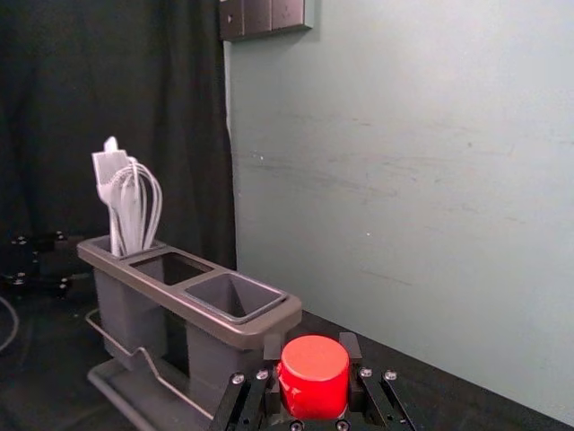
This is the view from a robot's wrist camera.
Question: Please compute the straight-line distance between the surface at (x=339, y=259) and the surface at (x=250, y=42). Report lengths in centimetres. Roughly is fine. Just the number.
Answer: 58

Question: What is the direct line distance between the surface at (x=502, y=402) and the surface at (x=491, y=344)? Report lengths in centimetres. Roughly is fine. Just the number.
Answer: 33

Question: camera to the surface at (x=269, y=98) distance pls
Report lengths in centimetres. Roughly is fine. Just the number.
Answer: 88

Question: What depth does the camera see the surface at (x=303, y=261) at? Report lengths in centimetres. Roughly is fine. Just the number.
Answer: 91

